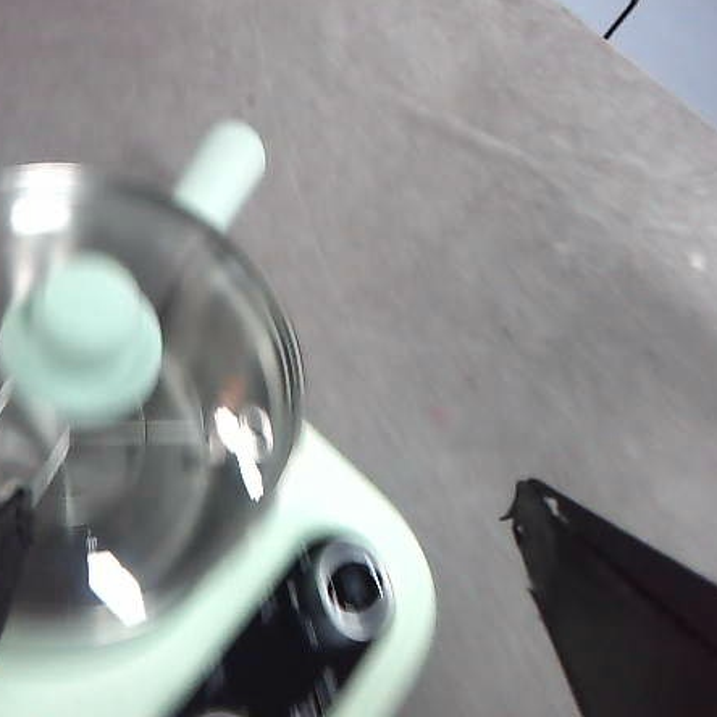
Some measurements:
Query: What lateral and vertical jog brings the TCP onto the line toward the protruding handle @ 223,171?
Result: Move the gripper 2.4 cm left and 2.1 cm up.
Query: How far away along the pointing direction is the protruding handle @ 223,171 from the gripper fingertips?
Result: Roughly 23.6 cm ahead of the tips.
